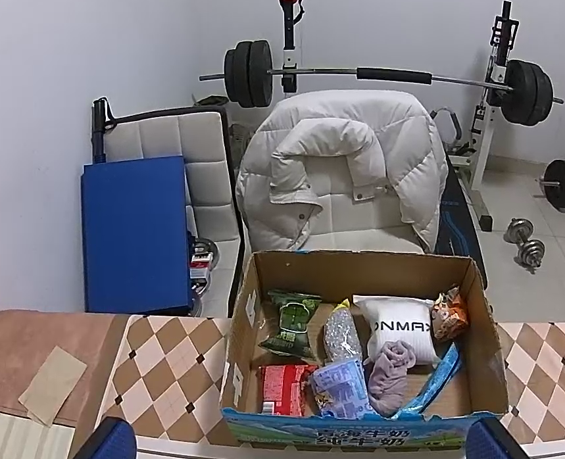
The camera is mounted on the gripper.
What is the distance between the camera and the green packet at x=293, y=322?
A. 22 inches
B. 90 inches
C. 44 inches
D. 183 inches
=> A
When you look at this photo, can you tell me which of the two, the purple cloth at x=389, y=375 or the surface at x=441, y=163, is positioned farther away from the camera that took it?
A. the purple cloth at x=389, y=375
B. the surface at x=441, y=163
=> B
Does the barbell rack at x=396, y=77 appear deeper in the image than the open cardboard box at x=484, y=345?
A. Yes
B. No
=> A
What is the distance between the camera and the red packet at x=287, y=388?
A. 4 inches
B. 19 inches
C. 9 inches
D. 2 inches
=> B
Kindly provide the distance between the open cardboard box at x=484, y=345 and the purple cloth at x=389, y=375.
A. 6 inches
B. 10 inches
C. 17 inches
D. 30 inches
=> A
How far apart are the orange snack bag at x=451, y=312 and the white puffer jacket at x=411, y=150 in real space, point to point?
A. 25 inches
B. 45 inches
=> A
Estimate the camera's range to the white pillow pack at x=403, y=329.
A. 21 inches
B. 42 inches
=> A
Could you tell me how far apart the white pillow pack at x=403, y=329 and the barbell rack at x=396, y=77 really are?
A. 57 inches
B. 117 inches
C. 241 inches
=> A
